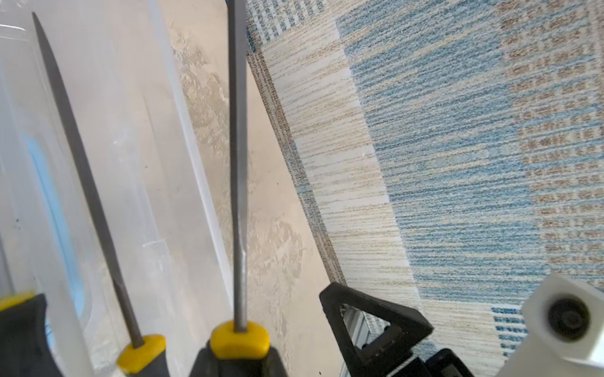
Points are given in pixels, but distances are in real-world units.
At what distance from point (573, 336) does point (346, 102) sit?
32.2 cm

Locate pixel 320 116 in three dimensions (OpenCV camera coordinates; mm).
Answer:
(21, -98, 460)

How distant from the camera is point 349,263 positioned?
54.8cm

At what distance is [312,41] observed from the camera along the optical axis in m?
0.421

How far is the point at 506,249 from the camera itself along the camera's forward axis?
0.444 meters

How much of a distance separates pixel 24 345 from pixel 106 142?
0.180 m

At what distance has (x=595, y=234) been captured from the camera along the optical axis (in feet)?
1.322

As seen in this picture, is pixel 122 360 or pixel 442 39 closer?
pixel 122 360

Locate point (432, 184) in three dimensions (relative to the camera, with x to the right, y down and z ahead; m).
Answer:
(0.161, -0.005, 0.443)

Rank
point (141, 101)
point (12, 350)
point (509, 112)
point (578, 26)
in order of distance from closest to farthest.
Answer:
point (12, 350)
point (141, 101)
point (578, 26)
point (509, 112)

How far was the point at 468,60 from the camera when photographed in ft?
1.229

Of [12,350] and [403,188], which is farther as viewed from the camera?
[403,188]

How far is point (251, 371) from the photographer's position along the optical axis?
0.253 ft

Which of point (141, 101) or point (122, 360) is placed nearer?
point (122, 360)

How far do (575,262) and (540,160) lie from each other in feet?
0.398

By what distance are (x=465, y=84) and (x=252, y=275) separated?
0.306 metres

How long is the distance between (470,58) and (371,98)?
105 millimetres

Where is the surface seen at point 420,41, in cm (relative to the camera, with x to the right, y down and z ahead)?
(12.7, -15.5, 38.3)

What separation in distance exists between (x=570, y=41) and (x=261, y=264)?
356mm

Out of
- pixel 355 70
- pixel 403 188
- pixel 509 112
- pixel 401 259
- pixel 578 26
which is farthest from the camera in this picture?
pixel 401 259

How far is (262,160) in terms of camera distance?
389 millimetres

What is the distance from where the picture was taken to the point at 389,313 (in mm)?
222

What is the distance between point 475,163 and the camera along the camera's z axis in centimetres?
41.4
